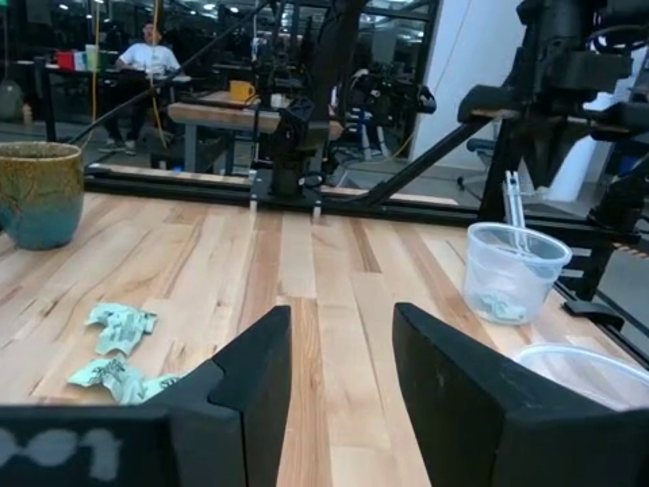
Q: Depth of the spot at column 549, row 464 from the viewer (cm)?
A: 5.1 cm.
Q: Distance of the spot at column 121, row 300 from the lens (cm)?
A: 42.3 cm.
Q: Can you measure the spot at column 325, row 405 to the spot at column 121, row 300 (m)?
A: 0.233 m.
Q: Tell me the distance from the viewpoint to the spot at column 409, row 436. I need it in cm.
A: 30.6 cm.
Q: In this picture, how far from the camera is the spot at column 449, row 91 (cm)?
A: 337.5 cm.
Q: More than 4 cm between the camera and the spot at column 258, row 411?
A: Yes.
